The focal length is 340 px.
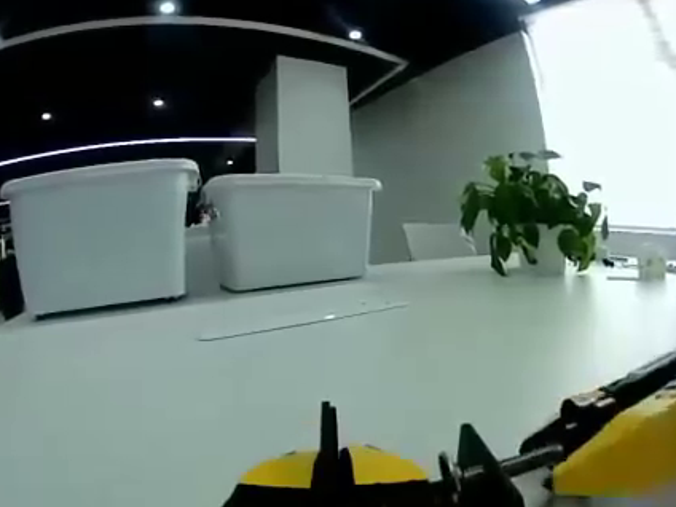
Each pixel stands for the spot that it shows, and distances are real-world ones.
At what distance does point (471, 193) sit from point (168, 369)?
2.567ft

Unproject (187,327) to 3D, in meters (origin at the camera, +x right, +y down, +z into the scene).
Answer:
(-0.203, 0.096, 0.414)

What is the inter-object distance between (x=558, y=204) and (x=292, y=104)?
271.3 cm

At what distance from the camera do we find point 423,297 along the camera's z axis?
55.2 centimetres

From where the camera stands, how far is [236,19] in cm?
229.6

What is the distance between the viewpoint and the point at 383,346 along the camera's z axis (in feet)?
1.028

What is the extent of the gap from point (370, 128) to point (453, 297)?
4.015 m

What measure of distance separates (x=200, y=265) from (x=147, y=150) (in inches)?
194.20

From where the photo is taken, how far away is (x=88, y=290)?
52.3 centimetres

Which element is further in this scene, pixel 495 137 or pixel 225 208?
pixel 495 137

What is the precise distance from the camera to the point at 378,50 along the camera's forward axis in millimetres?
3012

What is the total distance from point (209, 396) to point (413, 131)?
3.695 meters

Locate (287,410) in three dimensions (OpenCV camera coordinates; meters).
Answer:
(-0.032, 0.098, 0.194)

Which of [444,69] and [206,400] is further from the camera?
[444,69]

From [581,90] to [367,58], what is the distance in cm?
227.4

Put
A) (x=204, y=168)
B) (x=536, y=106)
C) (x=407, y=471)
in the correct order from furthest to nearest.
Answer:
(x=204, y=168)
(x=536, y=106)
(x=407, y=471)

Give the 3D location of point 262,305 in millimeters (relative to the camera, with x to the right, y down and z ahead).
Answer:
(-126, 85, 545)

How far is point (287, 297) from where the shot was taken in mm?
613

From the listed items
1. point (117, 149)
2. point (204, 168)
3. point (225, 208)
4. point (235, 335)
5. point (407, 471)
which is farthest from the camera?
point (204, 168)

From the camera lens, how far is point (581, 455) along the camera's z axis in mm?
69

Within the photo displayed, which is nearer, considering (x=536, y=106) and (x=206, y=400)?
(x=206, y=400)

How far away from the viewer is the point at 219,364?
0.278 meters

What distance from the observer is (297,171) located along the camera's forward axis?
114.50 inches
